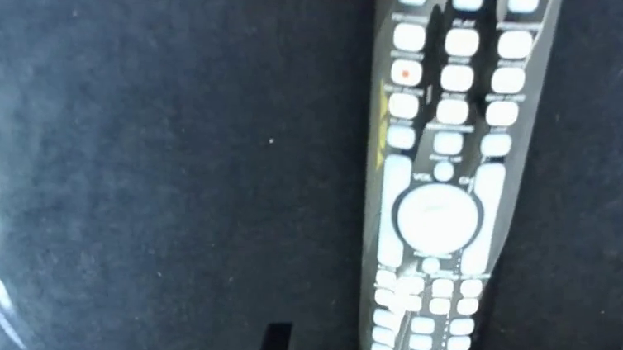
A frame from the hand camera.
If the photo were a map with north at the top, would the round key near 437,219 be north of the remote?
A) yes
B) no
B
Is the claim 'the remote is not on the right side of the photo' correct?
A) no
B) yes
A
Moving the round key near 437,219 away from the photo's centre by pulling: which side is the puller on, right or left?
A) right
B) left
A
